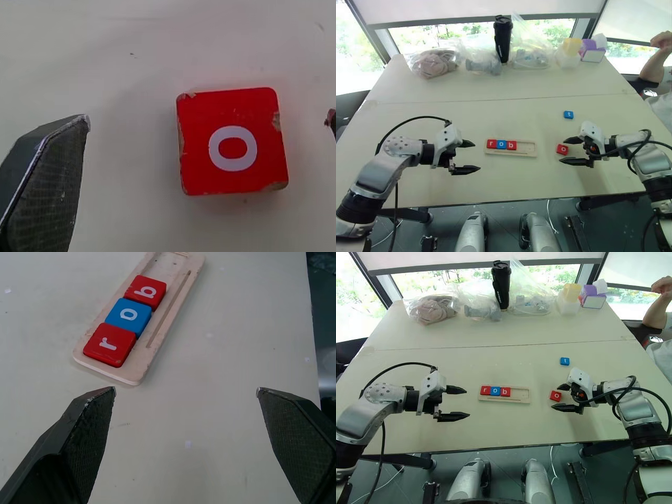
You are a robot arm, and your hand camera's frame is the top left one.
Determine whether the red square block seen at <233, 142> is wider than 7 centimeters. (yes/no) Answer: No
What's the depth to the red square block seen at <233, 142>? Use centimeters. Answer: 10.3
